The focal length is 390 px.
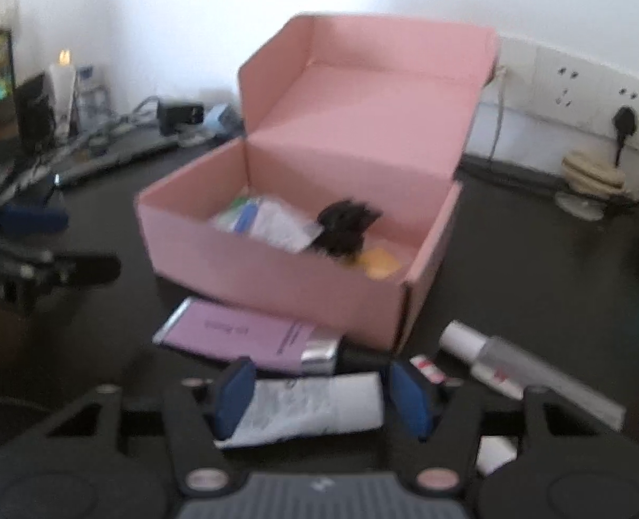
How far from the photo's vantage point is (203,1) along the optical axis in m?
0.484

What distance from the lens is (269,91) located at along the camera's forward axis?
31.0 centimetres

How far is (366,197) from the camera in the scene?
28.2cm

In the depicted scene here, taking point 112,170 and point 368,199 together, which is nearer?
point 368,199

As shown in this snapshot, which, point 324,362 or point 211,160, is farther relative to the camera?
point 211,160

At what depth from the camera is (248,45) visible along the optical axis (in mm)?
505

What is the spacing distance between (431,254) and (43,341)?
235 millimetres

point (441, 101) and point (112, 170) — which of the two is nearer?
point (441, 101)

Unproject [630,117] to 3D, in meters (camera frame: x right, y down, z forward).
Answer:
(0.375, -0.176, 0.338)

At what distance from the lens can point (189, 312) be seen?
8.62 inches

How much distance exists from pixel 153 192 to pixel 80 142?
0.392 metres

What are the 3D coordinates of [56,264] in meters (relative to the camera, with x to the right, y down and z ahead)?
(-0.129, 0.001, 0.160)

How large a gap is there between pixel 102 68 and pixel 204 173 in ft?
1.883

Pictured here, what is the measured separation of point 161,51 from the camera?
21.87 inches

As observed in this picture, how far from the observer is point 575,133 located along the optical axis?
39.3 cm

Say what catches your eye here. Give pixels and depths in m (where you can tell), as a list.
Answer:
- black hair clip (343, 224): 0.247 m
- clear spray bottle (517, 361)
- open pink cardboard box (296, 282): 0.190 m
- purple tube (248, 335): 0.198 m
- white tube (311, 409): 0.156 m

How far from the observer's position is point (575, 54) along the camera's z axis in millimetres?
347

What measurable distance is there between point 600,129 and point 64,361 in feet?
1.892
